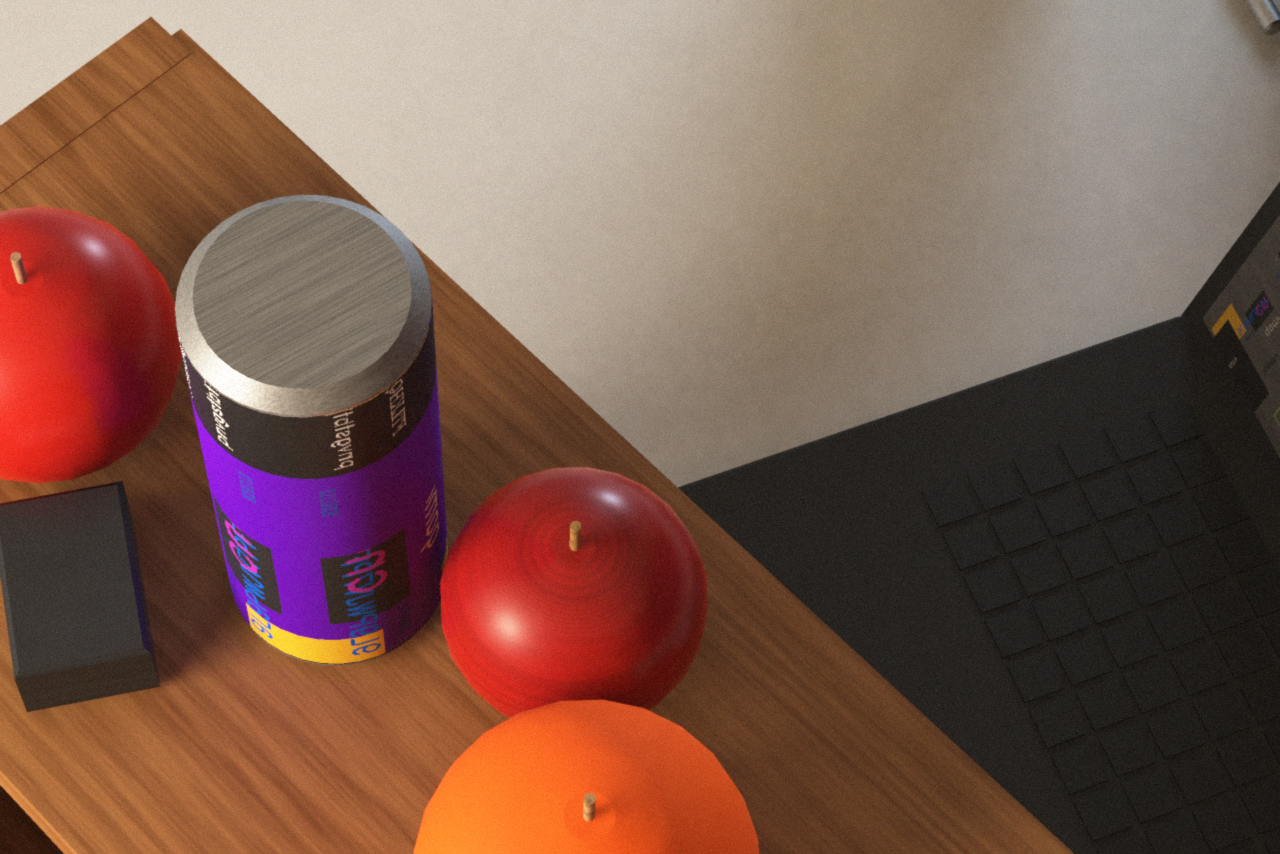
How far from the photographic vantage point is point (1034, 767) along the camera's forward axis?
1.11 m

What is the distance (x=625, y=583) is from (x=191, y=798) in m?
0.12

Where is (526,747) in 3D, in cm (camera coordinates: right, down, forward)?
(-2.4, 6.9, 66.3)

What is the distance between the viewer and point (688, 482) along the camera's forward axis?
3.842 feet

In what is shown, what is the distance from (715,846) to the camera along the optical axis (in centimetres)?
65.8

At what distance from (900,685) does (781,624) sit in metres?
0.38

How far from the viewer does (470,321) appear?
2.585 ft

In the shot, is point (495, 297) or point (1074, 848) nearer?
point (1074, 848)

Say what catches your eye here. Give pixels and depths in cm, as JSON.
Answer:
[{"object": "block", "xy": [75, 597], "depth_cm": 72.4}]

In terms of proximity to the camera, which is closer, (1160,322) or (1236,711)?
(1236,711)

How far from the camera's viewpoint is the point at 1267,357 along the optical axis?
115.6 cm

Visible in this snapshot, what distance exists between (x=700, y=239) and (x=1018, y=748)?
248mm

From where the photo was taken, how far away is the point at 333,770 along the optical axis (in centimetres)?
72.9

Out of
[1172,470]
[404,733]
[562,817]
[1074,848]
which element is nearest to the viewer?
[562,817]

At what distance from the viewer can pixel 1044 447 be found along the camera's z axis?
116.9 cm

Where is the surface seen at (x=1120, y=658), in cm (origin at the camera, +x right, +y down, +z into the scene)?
(17.6, 8.5, 112.7)

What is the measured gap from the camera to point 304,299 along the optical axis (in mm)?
634

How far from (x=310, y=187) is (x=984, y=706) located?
0.41 metres
